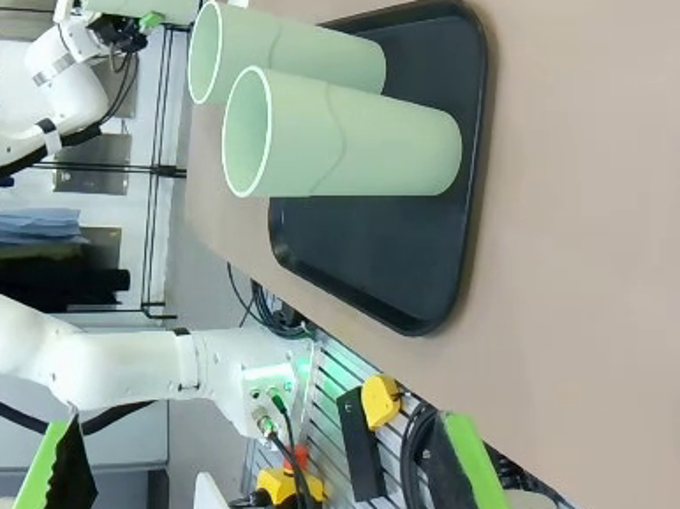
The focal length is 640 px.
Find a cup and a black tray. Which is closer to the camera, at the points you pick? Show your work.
Cup: pixel (233, 39), depth ~ 47.1 cm
Black tray: pixel (386, 254), depth ~ 53.6 cm
Compare the depths: 47.1 < 53.6
Closer to the camera: cup
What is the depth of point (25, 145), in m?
1.017
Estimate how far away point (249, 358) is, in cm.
97.3
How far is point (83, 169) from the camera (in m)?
4.189
